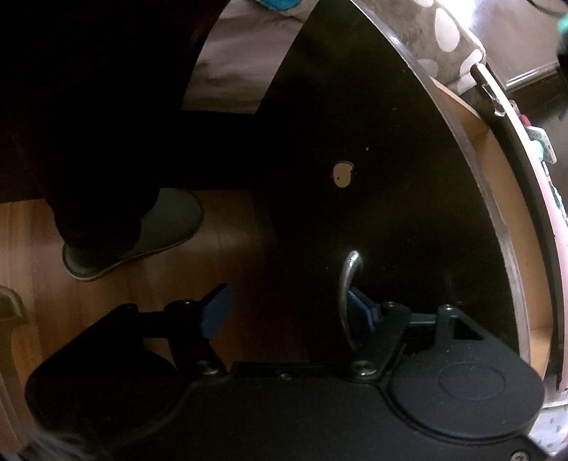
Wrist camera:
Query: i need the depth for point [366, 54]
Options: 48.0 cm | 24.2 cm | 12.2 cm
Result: 12.2 cm
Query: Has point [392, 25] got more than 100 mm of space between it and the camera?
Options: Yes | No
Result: Yes
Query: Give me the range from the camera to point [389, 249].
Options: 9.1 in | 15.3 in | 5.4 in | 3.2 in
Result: 5.4 in
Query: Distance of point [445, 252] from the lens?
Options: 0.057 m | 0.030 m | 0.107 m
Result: 0.107 m
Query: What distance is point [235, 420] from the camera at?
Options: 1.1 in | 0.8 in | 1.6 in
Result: 1.6 in
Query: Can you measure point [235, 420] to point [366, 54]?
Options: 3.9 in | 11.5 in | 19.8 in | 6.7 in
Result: 6.7 in
